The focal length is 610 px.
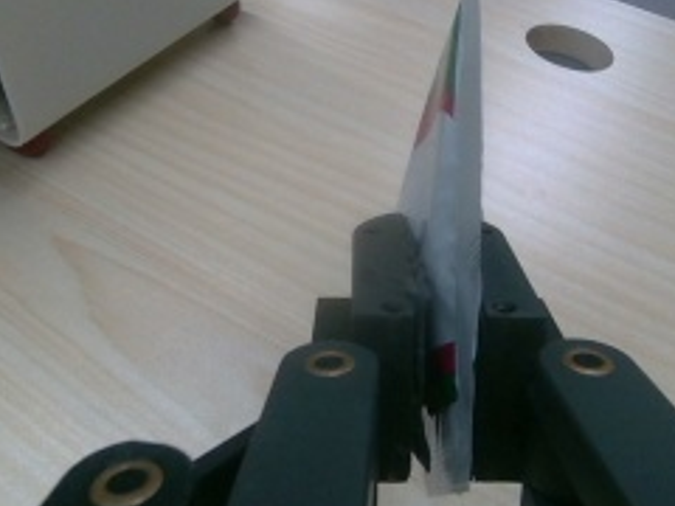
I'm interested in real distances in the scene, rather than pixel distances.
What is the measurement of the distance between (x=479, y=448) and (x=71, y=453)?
12.4cm

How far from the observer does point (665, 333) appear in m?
0.207

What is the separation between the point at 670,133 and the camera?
0.933 ft

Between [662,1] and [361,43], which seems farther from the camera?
[662,1]

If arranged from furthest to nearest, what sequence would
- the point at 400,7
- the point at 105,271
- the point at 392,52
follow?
the point at 400,7 > the point at 392,52 > the point at 105,271

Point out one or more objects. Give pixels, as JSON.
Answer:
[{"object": "thin white packet", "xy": [448, 150]}]

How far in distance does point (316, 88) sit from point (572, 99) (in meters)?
0.127

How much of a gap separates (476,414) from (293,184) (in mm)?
169

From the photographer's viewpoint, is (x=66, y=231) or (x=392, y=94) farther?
(x=392, y=94)

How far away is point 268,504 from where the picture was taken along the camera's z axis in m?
0.052

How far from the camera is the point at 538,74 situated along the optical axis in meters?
0.305

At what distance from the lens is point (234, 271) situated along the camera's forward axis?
0.206 meters

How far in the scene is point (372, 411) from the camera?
6.3cm

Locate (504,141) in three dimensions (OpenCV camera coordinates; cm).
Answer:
(7.4, -5.0, 26.7)

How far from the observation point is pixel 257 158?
24.4 cm

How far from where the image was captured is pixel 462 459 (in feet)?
0.256

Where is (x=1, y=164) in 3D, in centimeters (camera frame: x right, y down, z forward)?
(-12.3, -3.3, 22.8)

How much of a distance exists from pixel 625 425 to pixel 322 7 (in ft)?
1.020
